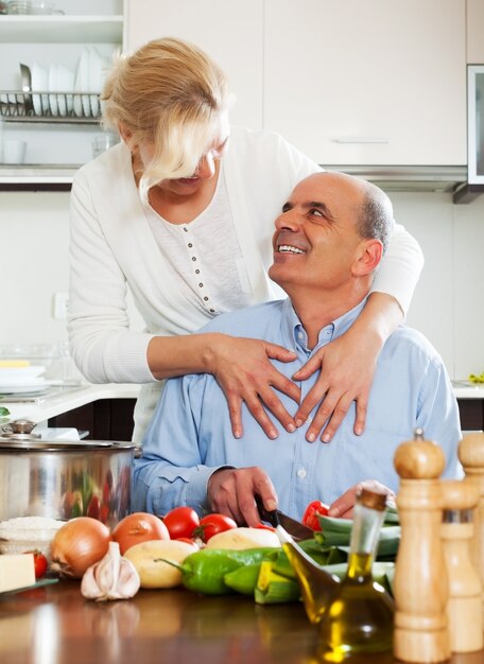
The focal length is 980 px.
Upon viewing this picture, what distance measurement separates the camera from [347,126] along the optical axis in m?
3.48

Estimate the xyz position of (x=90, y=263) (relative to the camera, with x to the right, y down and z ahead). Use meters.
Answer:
(-0.31, -0.14, 2.03)

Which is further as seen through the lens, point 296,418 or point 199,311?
point 199,311

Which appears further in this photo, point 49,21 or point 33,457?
point 49,21

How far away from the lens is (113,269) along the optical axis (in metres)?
2.05

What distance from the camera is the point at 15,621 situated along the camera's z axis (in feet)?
2.79

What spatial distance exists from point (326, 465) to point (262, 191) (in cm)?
63

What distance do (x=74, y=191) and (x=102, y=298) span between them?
0.25 metres

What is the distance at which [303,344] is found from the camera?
189cm

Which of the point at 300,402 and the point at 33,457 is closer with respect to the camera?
the point at 33,457

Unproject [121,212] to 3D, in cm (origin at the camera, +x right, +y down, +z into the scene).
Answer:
(-25, -25, 204)

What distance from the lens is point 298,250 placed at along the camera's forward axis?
1.80 metres

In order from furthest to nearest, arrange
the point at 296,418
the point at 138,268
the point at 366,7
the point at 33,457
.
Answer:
the point at 366,7 → the point at 138,268 → the point at 296,418 → the point at 33,457

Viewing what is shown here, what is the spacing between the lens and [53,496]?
107 cm

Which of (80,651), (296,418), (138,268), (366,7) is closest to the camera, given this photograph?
(80,651)

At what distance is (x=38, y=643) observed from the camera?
0.78 m

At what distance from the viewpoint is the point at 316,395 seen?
1661mm

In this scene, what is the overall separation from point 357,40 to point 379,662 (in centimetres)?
306

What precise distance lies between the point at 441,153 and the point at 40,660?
3.00 meters

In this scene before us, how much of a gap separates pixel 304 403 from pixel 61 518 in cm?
69

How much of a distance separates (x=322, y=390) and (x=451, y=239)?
236 centimetres

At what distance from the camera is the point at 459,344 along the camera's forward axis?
3.86 meters

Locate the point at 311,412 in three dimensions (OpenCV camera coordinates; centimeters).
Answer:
(12, 14, 175)
